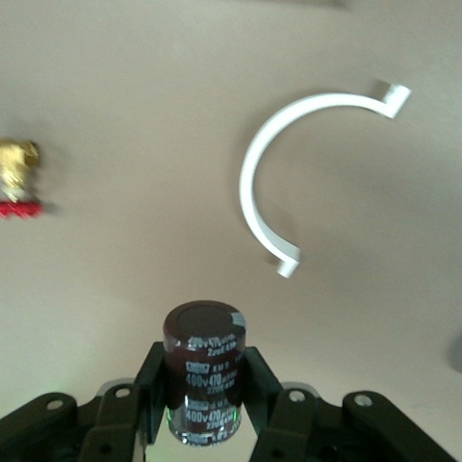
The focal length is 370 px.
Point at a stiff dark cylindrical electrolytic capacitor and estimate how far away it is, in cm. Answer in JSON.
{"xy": [204, 332], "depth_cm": 12.6}
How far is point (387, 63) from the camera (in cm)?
30.9
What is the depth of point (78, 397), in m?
0.518
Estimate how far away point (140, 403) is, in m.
0.112
